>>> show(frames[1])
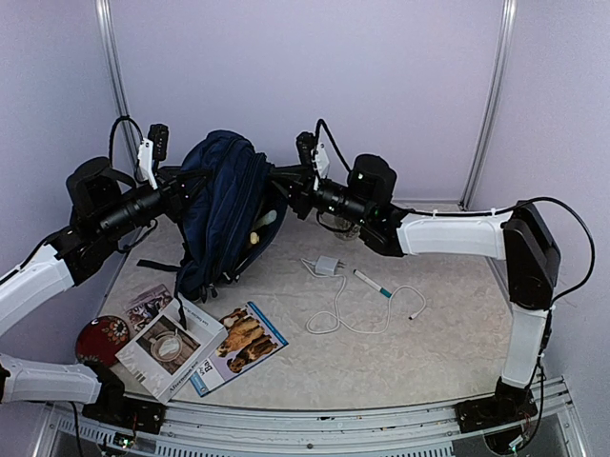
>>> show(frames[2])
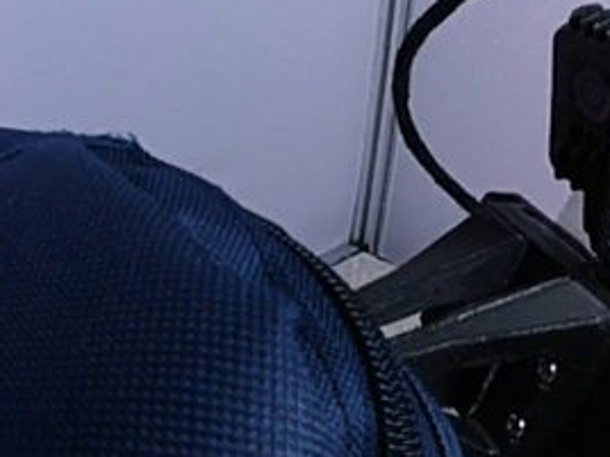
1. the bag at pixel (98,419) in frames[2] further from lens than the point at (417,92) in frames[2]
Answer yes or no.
No
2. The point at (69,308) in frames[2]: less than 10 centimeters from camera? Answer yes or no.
Yes
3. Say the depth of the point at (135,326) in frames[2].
Maybe 6.7 centimeters.
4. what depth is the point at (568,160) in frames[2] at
Close to 22.6 centimeters.
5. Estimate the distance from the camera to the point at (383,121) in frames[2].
About 99.9 centimeters.
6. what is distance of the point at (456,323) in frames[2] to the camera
The point at (456,323) in frames[2] sits about 21.1 centimeters away.
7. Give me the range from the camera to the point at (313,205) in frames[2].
About 96.9 centimeters.
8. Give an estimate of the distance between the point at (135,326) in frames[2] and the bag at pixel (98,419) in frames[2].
Just about 0.9 centimeters.
